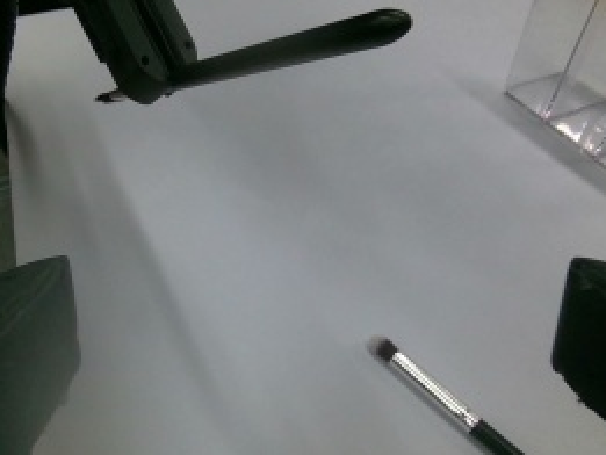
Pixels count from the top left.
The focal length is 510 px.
Compare point (423, 142) with the thin brush at (477, 419): which one is closer to the camera? Tell me briefly. -> Closer: the thin brush at (477, 419)
From point (565, 147), how far is the thin brush at (477, 419)? Tell me briefly. -> Just about 19.8 cm.
Calculate the distance from point (446, 430) to point (61, 170). Tell me briefly. -> About 25.8 cm apart.
Relative to point (446, 430), how far back does point (258, 224) sit? Tell me briefly. -> 7.5 cm behind.
Who's closer to the camera, point (565, 147) or point (491, 286)? Tell me briefly. -> It's point (491, 286).
Distance of point (61, 170) from the lens? Tell me briefly. -> Around 30.4 cm.
What depth would a depth sensor at the camera report for point (189, 184)? Tell me briefly. -> Maybe 29.6 cm.
